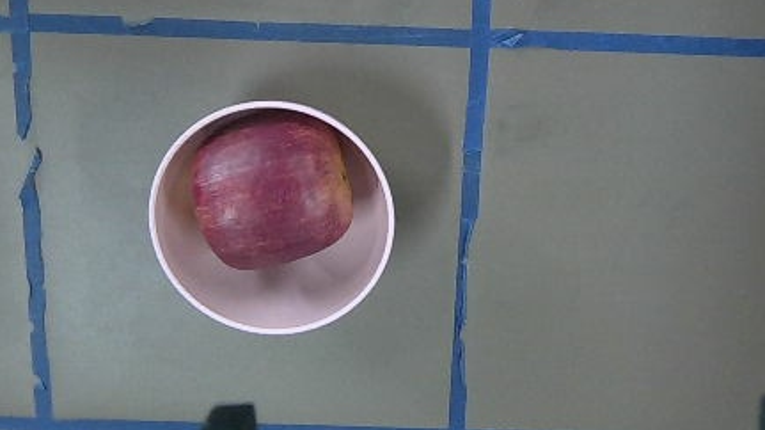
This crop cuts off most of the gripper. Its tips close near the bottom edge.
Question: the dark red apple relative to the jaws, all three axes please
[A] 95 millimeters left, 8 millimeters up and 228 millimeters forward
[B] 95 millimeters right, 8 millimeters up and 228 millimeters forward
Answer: [A]

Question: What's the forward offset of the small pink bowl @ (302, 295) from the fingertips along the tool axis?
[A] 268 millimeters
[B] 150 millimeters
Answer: [A]

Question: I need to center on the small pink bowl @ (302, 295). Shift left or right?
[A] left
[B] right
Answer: [A]

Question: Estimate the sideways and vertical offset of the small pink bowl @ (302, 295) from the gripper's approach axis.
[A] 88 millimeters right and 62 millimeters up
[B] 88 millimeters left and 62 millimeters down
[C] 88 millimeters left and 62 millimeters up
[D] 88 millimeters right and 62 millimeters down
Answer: [B]

